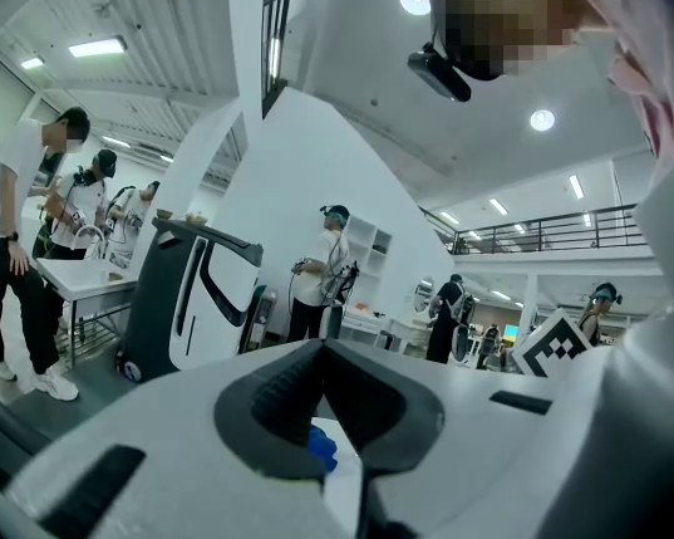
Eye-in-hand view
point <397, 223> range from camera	274 centimeters
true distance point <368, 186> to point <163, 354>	283 centimeters
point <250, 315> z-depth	169 centimeters
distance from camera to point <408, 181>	695 centimeters
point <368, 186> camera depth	256 centimeters
